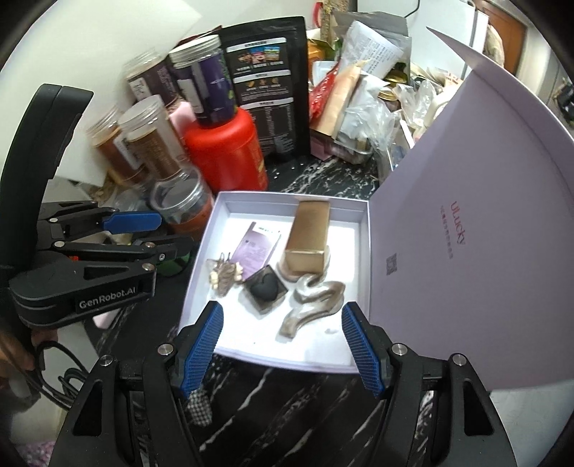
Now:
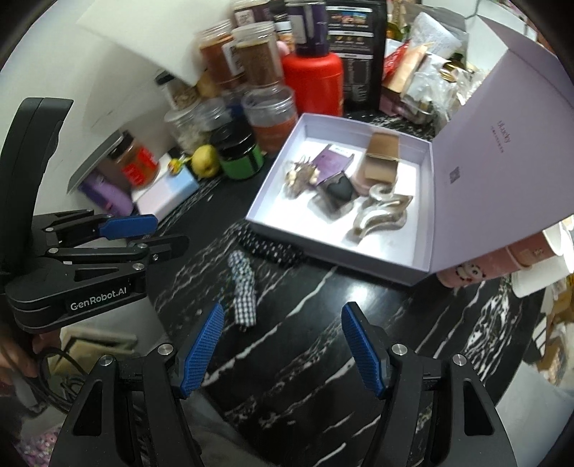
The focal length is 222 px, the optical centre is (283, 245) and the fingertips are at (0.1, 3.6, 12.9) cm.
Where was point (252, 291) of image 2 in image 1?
[202, 392]
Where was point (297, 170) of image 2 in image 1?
[218, 271]
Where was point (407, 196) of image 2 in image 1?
[339, 283]
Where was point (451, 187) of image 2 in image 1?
[387, 278]
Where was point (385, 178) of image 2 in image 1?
[312, 268]
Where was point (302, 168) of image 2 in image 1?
[224, 268]
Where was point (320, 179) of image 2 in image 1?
[244, 276]
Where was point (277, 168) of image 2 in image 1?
[200, 266]
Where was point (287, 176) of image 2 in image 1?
[210, 280]
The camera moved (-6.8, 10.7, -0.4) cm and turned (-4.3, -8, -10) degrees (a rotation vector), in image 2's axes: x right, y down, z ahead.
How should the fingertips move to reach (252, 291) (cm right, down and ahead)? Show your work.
Match in image 1: (202, 392)
Lens distortion: too large to triangulate
Depth ≈ 25.9 cm
Right of the camera ≈ -3.7 cm
Down from the camera ≈ 5.5 cm
From the fingertips = (right, down, depth) − fingertips = (-3.7, 5.5, 25.9) − (0.1, 3.6, 12.9) = (-3.8, 1.9, 13.0) cm
Between the fingers? no
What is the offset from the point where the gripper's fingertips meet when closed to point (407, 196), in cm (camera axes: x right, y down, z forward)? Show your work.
Match in image 1: (339, 283)
Lens distortion: too large to triangulate
Depth ≈ 25.7 cm
Right of the camera ≈ 16.5 cm
Down from the camera ≈ -6.5 cm
From the fingertips = (right, down, depth) − fingertips = (16.5, -6.5, 25.7) − (0.1, 3.6, 12.9) = (16.4, -10.1, 12.8) cm
Between the fingers? no
